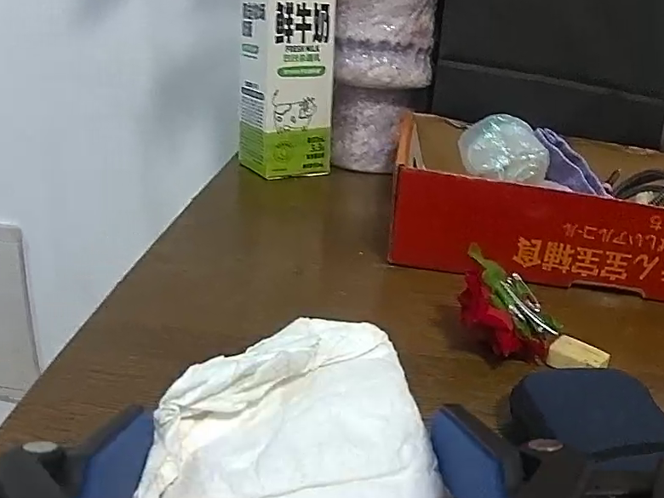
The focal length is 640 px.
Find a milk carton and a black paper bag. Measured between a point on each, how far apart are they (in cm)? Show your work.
Milk carton: pixel (287, 77), depth ~ 58.1 cm
Black paper bag: pixel (555, 21), depth ~ 57.1 cm
Gap in the image plane ~ 27.9 cm
Depth gap = 58.1 - 57.1 = 1.0 cm
Total distance = sqrt(gap in the image plane**2 + depth gap**2) = sqrt(27.9**2 + 1.0**2) = 27.9 cm
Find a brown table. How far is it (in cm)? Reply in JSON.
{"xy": [266, 281], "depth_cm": 41.0}
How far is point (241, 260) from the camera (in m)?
0.436
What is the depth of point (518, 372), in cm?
32.0
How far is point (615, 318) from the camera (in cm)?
37.8
